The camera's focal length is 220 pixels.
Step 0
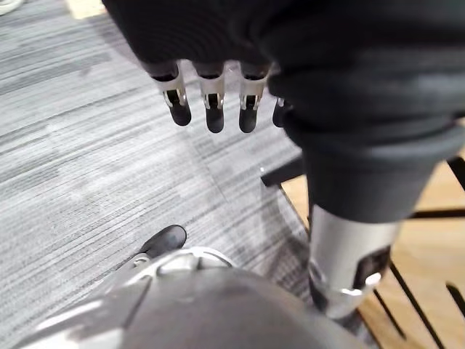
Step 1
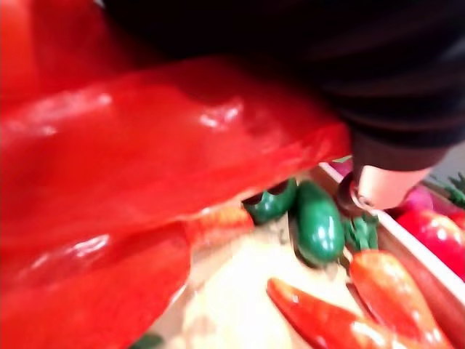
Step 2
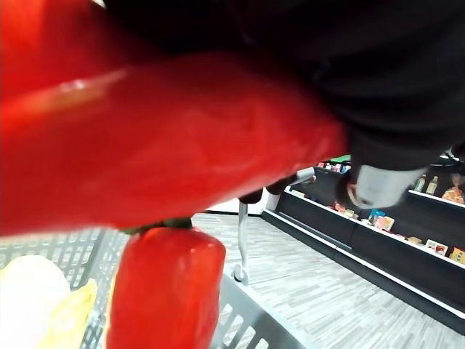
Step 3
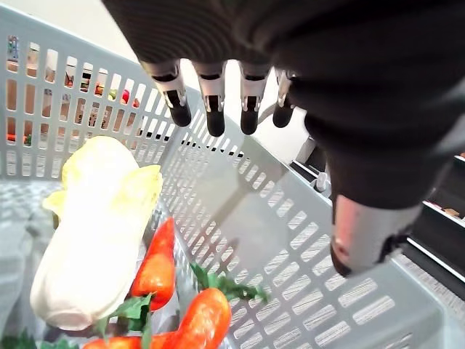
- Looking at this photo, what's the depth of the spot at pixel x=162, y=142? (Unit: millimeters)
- 312 mm
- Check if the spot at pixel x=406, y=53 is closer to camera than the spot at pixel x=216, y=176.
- yes
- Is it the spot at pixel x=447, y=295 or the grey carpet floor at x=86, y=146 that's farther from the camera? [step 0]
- the grey carpet floor at x=86, y=146
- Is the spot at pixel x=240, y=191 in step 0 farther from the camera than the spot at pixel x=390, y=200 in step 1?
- yes
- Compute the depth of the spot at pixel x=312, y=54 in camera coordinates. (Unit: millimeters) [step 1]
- 57 mm
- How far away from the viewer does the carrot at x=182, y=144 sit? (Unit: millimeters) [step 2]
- 51 mm
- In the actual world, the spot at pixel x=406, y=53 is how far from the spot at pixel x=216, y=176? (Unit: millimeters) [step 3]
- 234 mm
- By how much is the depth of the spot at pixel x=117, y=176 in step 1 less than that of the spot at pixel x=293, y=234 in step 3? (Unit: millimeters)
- 124 mm
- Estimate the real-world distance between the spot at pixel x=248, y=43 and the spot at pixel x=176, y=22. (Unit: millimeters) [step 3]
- 24 mm
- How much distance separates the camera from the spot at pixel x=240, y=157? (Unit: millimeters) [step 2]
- 54 mm
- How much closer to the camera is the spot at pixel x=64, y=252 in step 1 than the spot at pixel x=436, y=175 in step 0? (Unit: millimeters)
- 150 mm
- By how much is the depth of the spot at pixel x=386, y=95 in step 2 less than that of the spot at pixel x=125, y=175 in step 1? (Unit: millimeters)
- 22 mm
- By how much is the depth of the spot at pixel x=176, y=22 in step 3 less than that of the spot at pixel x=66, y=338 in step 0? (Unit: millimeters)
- 32 mm
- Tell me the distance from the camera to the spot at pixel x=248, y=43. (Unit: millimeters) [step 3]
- 66 mm
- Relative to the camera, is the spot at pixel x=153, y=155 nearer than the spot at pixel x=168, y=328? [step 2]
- yes
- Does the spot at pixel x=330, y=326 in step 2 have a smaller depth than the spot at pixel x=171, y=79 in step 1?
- no
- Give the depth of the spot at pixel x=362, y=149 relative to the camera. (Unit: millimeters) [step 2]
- 70 mm
